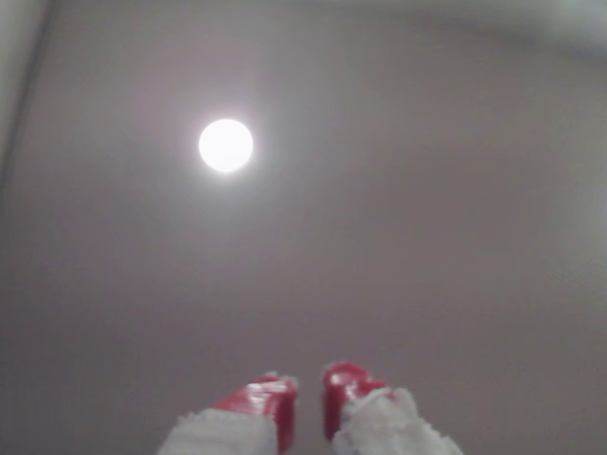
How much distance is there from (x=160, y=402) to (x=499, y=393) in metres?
0.42

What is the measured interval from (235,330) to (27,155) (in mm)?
360

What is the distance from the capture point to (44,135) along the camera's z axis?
794 mm

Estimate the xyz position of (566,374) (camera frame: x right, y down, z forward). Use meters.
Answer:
(0.355, 0.193, 0.773)

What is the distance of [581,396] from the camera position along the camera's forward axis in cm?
76.8

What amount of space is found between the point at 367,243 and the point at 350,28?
0.31 meters

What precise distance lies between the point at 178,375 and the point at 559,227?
53.8 centimetres

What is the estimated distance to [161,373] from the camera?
734mm

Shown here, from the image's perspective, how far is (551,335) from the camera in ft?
2.58

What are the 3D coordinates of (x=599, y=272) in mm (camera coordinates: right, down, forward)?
(419, 59, 814)

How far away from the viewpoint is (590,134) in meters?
0.87

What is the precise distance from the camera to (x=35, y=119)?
799 mm

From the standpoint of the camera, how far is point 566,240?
819 mm

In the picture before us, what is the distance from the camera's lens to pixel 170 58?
2.733 ft

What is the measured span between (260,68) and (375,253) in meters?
0.29

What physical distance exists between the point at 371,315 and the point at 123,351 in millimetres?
302

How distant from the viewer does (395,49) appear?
2.835ft

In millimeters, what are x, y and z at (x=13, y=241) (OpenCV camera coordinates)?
(-370, 15, 758)
